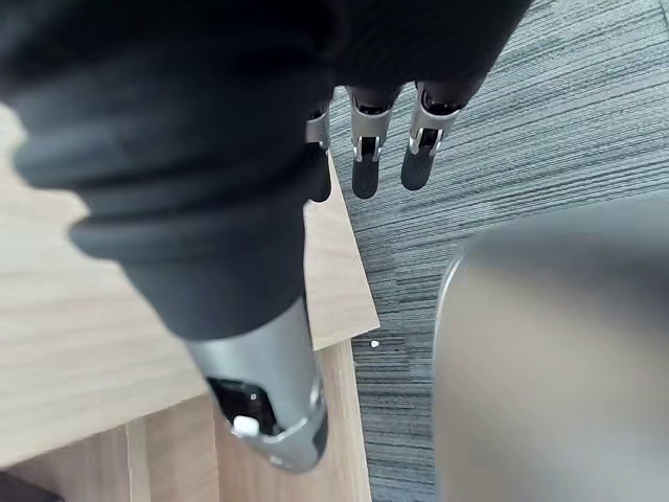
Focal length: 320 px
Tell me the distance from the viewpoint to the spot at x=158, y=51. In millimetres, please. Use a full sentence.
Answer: Looking through the camera, the spot at x=158, y=51 is about 36 mm away.
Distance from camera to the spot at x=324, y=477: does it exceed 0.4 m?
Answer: Yes
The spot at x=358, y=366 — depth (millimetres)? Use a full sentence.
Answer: The estimated depth of the spot at x=358, y=366 from the camera is 675 mm.
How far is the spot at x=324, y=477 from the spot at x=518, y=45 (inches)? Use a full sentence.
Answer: The vector from the spot at x=324, y=477 to the spot at x=518, y=45 has a length of 34.6 in.
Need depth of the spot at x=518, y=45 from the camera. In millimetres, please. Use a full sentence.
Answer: Seen from the camera, the spot at x=518, y=45 lies at a depth of 557 mm.
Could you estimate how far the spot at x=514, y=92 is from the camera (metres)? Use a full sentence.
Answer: The range from the camera to the spot at x=514, y=92 is 0.557 m.
